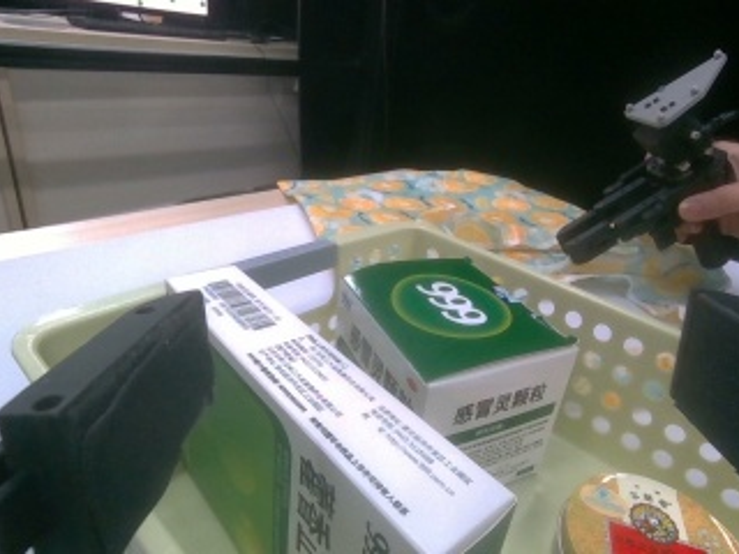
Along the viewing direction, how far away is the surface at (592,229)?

~41.7 cm.

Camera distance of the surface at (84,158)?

~143.6 cm.

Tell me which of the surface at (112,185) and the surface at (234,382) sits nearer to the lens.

The surface at (234,382).

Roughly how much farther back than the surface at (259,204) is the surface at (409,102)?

~86.9 cm.

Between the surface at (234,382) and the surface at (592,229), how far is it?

~35.7 cm.

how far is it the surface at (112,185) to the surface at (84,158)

~11.2 cm.

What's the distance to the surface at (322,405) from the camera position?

~13.5 cm.

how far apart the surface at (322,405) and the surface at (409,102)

~142.4 cm.

